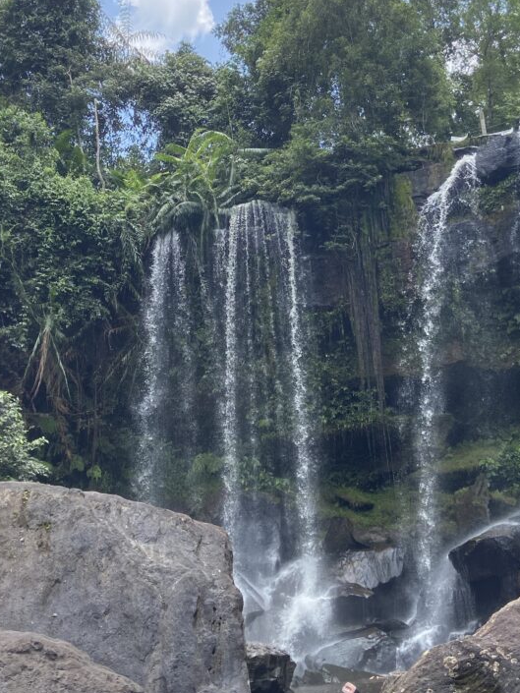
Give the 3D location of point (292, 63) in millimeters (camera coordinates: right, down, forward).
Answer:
(757, -6647, 19036)

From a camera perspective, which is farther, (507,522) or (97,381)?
(97,381)

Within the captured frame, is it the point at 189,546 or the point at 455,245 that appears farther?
the point at 455,245

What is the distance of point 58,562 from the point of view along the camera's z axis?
742 centimetres

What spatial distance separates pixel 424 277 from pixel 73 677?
1249 cm

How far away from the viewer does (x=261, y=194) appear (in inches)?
709

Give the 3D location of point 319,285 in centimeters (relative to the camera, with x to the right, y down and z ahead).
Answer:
(128, -131, 1760)

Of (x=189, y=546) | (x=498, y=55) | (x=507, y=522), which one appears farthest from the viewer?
(x=498, y=55)

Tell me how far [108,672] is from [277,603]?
28.9ft

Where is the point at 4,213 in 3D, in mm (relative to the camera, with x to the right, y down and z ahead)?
(-5135, -2678, 16714)

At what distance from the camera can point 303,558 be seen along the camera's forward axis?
15317 mm

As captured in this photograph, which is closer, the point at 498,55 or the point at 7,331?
the point at 7,331

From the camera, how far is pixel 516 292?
16.3 metres

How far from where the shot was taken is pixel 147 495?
16731 millimetres

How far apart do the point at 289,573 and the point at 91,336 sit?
20.9 ft

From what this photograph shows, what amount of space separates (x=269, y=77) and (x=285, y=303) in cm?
661

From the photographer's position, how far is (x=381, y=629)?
42.4 feet

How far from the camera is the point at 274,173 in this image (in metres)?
18.1

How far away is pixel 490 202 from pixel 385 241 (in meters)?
2.27

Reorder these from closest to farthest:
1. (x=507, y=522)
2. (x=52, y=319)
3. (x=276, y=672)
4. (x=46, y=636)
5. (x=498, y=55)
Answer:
(x=46, y=636)
(x=276, y=672)
(x=507, y=522)
(x=52, y=319)
(x=498, y=55)

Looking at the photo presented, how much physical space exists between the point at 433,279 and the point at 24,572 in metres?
11.4

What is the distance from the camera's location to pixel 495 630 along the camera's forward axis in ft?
17.4

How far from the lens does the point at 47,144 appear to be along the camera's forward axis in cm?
1971
